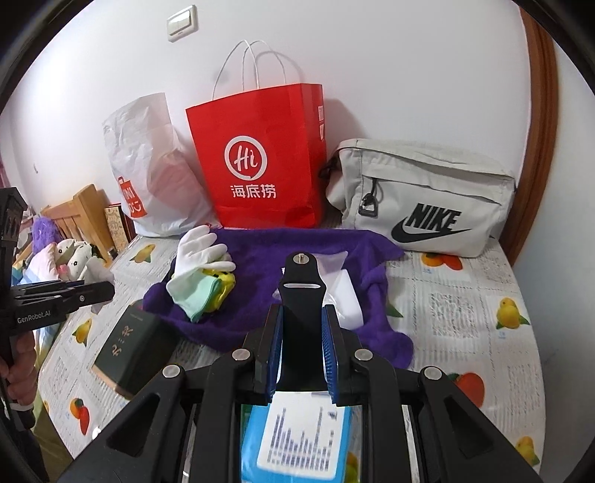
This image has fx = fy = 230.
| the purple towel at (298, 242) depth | 16 inches |
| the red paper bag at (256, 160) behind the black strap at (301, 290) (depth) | 10 inches |
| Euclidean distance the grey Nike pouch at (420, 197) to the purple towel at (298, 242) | 9 inches |
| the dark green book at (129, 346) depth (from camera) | 8 inches |
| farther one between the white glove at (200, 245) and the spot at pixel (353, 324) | the white glove at (200, 245) |
